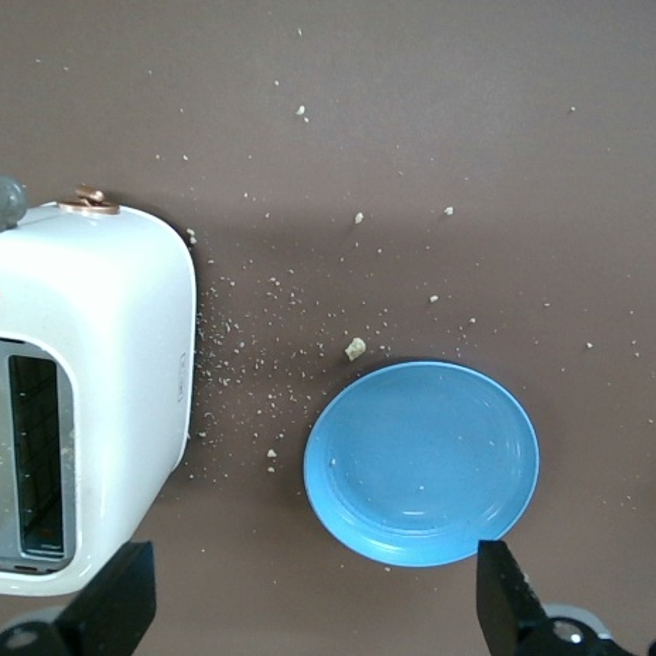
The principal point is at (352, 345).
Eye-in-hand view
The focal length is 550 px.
> How many metres is the toaster from the camera along each axis? The axes are x right, y up, z forward; give signed x, y, z.
(-0.141, 0.021, 0.275)
